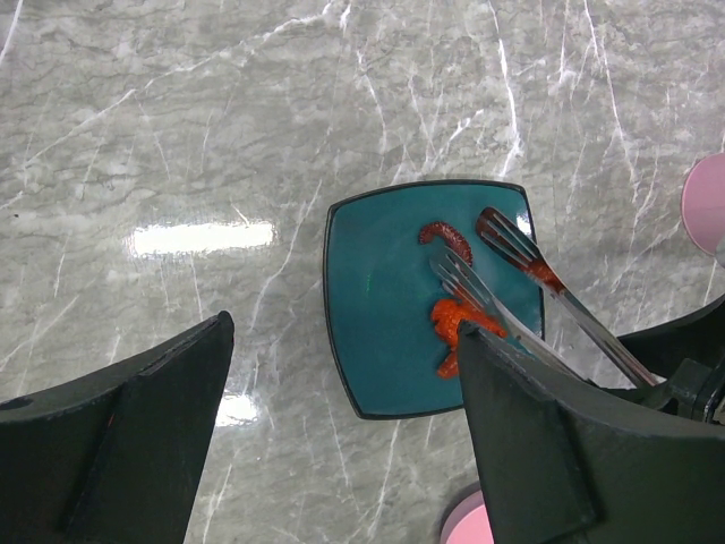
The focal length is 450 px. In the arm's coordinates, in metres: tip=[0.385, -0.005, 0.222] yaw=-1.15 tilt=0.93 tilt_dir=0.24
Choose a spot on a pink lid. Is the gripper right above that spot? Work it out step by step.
Pink lid: pixel (704, 193)
Where the gripper would land: (293, 303)
Offset right in the image: about 0.380 m
Offset up in the image: about 0.105 m
Image right, in the arm's axes = (cos(yaw), sin(yaw)) = (cos(-1.15), sin(-1.15)) = (0.408, -0.913)
Image up, in the arm's axes = (-sin(yaw), cos(yaw)) = (0.913, 0.408)
Move = offset right * image right + offset up * image up = 0.380 * (0.408, -0.913) + 0.105 * (0.913, 0.408) = (0.251, -0.304) m
Target = tip + move = (0.385, -0.005) + (0.251, -0.304) = (0.636, -0.309) m
Length of the move = sqrt(0.251^2 + (-0.304)^2) = 0.394 m
Lined up (within 0.02 m)? 0.394 >= 0.02, so no
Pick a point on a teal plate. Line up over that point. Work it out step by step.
Teal plate: pixel (381, 286)
Where the gripper would land: (293, 303)
Offset right in the image: about 0.067 m
Offset up in the image: about 0.014 m
Image right, in the arm's axes = (cos(yaw), sin(yaw)) = (cos(-1.15), sin(-1.15)) = (0.408, -0.913)
Image up, in the arm's axes = (-sin(yaw), cos(yaw)) = (0.913, 0.408)
Move = offset right * image right + offset up * image up = 0.067 * (0.408, -0.913) + 0.014 * (0.913, 0.408) = (0.040, -0.055) m
Target = tip + move = (0.385, -0.005) + (0.040, -0.055) = (0.425, -0.060) m
Length of the move = sqrt(0.040^2 + (-0.055)^2) = 0.068 m
Lined up before the move (within 0.02 m)? 0.068 >= 0.02, so no
